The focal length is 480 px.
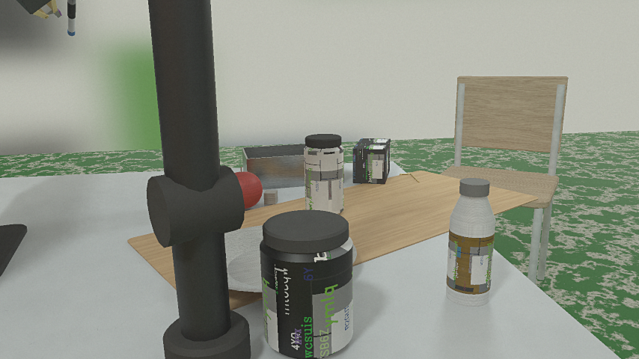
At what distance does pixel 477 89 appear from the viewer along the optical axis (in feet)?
6.632

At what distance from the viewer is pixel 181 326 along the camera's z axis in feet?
1.346

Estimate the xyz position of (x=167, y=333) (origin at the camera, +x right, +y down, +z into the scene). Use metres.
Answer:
(-0.132, 0.134, 0.416)

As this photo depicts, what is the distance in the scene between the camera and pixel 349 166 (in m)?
1.170

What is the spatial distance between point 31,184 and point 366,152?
2.438ft

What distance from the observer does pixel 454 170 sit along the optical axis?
81.32 inches

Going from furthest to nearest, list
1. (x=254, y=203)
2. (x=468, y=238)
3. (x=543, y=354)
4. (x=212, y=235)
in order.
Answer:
1. (x=254, y=203)
2. (x=468, y=238)
3. (x=543, y=354)
4. (x=212, y=235)

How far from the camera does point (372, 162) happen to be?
0.989m

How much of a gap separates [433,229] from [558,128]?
1412mm

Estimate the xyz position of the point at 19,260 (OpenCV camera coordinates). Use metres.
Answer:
(-0.413, 0.112, 0.659)

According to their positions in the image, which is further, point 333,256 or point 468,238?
point 468,238

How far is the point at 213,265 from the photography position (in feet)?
1.285

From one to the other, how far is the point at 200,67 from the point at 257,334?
266 millimetres

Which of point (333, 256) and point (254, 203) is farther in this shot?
point (254, 203)

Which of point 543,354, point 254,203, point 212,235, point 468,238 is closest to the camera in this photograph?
point 212,235

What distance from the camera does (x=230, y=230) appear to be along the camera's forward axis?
0.399m

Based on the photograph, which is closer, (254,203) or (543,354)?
(543,354)

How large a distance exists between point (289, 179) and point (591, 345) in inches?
25.51

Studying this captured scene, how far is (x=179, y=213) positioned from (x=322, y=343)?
0.173 m

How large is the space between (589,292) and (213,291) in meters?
1.977

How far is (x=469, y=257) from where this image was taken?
50.3 cm

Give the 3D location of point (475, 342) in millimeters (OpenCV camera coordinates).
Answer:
(147, 154, 453)

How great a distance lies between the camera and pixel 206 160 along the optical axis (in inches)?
14.51
